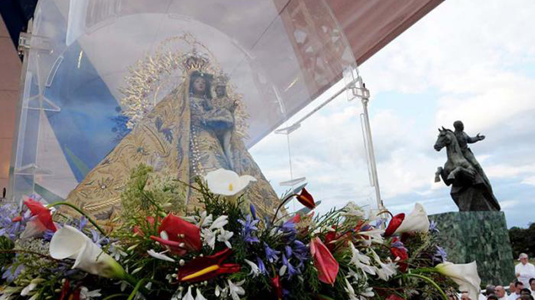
Who's closer to the camera, the white calla lily at pixel [83, 253] or the statue of virgin mary at pixel [178, 144]?
The white calla lily
